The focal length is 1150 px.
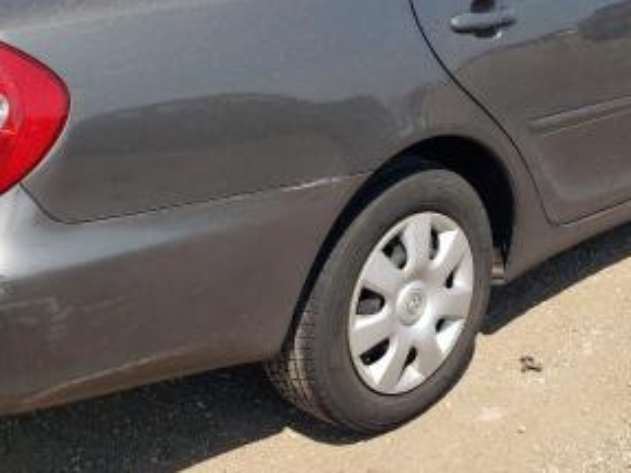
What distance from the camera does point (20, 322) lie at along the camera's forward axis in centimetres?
222

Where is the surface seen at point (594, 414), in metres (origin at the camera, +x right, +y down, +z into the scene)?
(0.76, 0.48, 3.19)

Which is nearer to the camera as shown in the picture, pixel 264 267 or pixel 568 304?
pixel 264 267

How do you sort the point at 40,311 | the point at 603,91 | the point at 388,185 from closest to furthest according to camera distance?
the point at 40,311, the point at 388,185, the point at 603,91

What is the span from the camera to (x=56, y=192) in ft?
7.24

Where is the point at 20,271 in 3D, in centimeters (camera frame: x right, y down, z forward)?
(-56, 7, 218)

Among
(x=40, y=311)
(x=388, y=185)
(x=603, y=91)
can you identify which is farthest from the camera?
(x=603, y=91)

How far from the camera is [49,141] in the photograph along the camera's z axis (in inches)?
85.8

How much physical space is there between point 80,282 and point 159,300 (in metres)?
0.20

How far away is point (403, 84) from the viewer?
2.68 m

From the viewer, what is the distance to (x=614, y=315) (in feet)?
12.2

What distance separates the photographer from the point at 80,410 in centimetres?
315

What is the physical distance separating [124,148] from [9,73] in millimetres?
264

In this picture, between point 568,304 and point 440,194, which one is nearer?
point 440,194

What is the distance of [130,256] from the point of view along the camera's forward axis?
230 centimetres

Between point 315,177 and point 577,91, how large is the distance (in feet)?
3.30

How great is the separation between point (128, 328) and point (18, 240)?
1.02 feet

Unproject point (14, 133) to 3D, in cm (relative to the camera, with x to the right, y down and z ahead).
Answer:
(-57, -20, 216)

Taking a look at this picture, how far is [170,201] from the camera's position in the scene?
7.68 ft

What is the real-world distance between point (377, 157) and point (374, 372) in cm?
59

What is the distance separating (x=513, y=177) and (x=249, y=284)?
924 mm

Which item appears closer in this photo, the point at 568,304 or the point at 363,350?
the point at 363,350

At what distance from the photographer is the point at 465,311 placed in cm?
312
